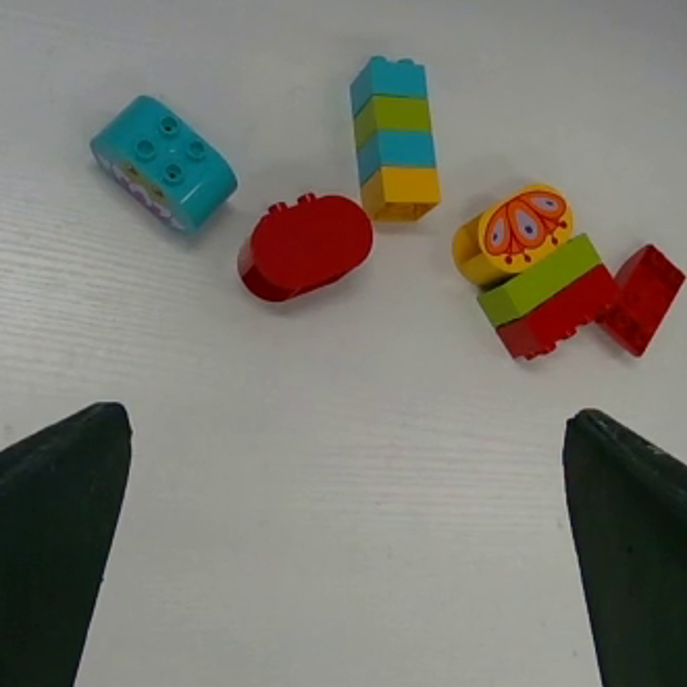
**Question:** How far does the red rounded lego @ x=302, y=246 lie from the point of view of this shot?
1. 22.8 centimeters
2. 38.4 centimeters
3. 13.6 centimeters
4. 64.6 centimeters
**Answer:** 2

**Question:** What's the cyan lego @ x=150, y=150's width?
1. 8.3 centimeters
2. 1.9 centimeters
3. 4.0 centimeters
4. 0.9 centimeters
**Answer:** 3

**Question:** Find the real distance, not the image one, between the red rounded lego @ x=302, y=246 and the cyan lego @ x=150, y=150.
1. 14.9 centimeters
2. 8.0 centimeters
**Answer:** 2

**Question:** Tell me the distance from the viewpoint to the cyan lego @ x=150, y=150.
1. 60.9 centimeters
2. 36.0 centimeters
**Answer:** 2

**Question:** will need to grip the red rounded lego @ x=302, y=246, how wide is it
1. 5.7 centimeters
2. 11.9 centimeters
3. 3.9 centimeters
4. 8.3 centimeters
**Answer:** 3

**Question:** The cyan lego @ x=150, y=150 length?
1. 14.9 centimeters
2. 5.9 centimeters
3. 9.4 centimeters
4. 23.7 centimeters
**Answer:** 2

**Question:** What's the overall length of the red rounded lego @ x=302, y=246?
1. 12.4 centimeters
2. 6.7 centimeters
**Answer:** 2

